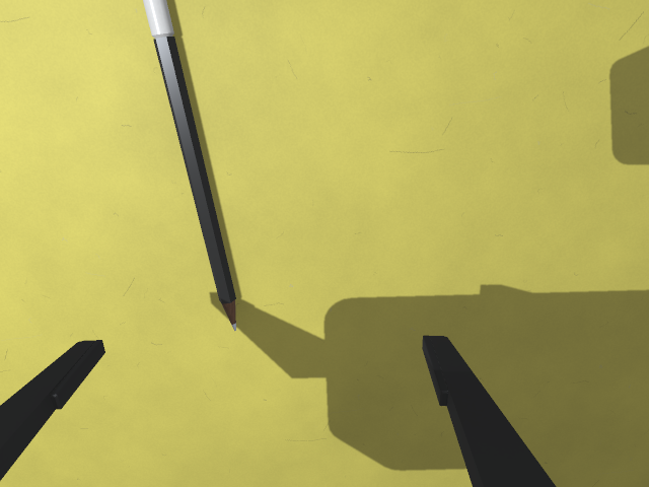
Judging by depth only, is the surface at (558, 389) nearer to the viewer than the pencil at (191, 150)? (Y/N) N
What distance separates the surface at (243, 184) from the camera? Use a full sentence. Seen from the camera, the surface at (243, 184) lies at a depth of 180 millimetres.
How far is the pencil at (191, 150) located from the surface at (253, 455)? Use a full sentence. In the real scene, the pencil at (191, 150) and the surface at (253, 455) are separated by 161 millimetres, point to point.
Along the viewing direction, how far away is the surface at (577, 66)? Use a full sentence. From where the picture was taken, the surface at (577, 66) is about 166 millimetres away.
